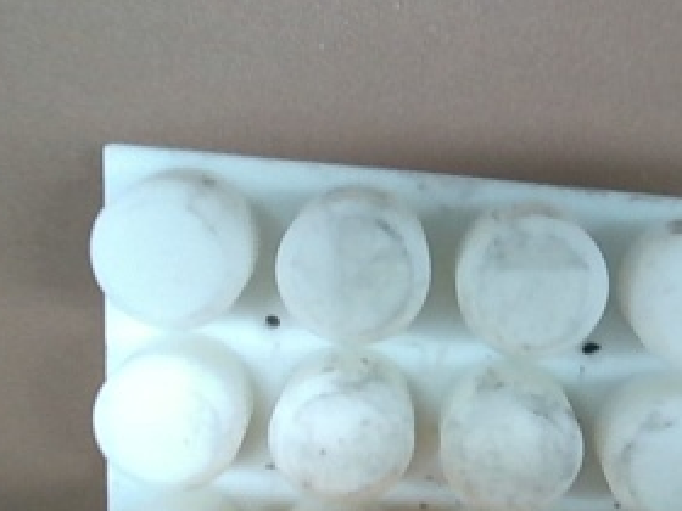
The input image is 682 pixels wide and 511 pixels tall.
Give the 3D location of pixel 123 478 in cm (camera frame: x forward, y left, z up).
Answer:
(18.8, 4.3, -4.4)

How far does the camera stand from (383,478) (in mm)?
179

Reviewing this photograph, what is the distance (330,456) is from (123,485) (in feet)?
0.143

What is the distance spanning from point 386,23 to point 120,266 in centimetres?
6.6

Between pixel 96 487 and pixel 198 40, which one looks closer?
pixel 198 40

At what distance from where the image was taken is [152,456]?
181 millimetres

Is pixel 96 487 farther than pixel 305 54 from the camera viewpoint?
Yes

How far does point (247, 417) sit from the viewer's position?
0.182 meters

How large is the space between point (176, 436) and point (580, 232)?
0.084 m

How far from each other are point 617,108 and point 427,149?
38 millimetres

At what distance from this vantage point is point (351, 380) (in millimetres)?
177

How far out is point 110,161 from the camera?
0.611 ft

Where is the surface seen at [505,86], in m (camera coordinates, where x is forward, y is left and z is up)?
(0.183, -0.032, 0.032)

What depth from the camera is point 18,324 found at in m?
0.200

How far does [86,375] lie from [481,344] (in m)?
0.083

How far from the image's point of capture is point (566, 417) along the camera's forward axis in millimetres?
175

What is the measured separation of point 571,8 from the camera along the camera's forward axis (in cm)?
17.9

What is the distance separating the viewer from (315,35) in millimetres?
183

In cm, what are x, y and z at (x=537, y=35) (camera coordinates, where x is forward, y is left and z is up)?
(18.1, -3.7, 4.2)

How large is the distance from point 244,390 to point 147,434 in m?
0.020
